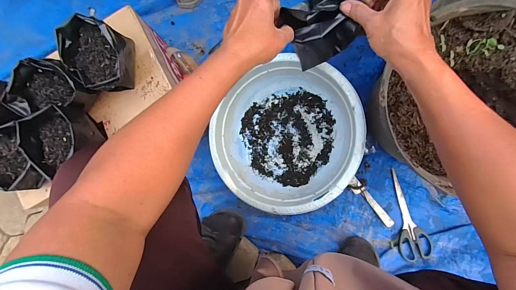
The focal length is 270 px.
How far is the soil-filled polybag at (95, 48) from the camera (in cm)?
45.8
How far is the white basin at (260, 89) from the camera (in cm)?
55.8
